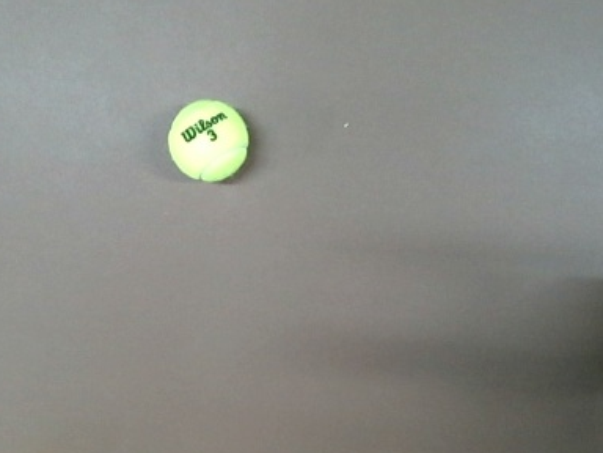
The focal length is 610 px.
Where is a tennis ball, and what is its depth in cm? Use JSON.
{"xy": [206, 137], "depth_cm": 50.2}
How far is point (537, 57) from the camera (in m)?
0.523
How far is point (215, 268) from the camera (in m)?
0.586
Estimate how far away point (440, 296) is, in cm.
57.6
